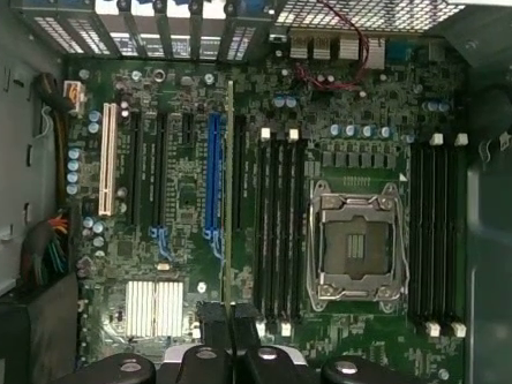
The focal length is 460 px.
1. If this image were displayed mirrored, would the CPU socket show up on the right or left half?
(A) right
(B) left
B
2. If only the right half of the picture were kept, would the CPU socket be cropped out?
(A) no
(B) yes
A
